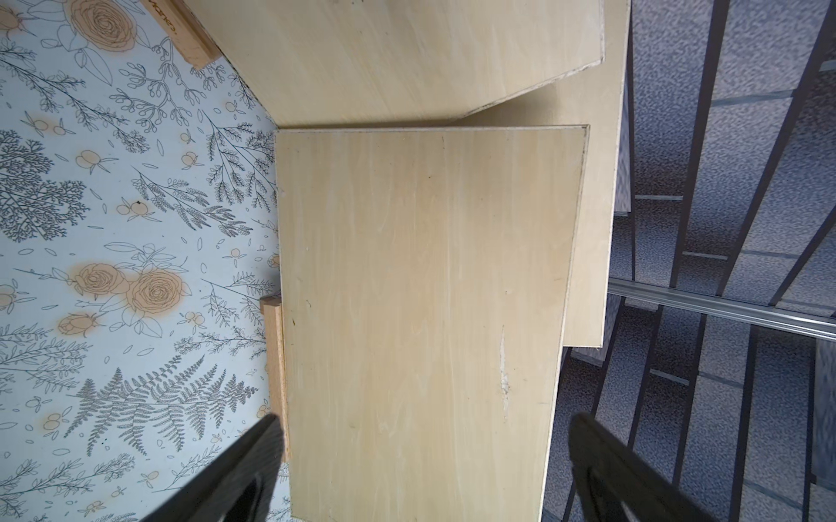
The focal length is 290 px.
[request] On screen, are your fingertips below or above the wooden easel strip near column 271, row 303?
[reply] The fingertips appear below the wooden easel strip near column 271, row 303 in the image.
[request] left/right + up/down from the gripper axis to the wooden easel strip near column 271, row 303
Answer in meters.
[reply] It's 0.178 m left and 0.113 m down.
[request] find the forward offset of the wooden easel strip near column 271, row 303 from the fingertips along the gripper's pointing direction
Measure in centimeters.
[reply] About 22.6 cm along the axis.
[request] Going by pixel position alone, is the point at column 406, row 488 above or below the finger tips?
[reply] The point at column 406, row 488 appears below the finger tips in the photo.
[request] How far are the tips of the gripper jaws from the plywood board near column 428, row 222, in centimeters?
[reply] Around 20.1 cm, I'd say.
